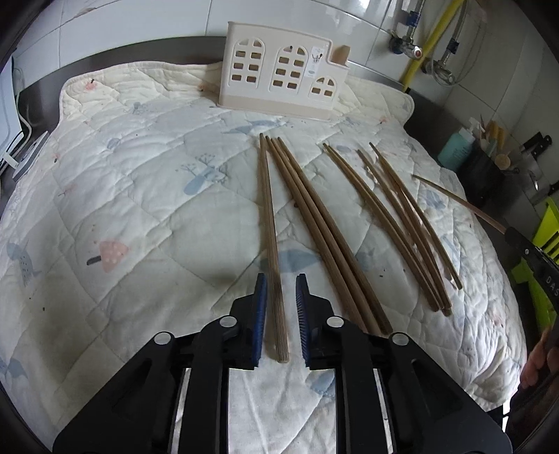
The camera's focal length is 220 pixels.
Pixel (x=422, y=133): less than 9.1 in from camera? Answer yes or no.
No.
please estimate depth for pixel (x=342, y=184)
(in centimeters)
22.7 cm.
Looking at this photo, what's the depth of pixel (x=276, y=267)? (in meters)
0.148 m.
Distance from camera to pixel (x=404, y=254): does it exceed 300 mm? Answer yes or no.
No.
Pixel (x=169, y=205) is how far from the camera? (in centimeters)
15.9 cm.
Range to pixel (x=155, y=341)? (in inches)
2.5 in.
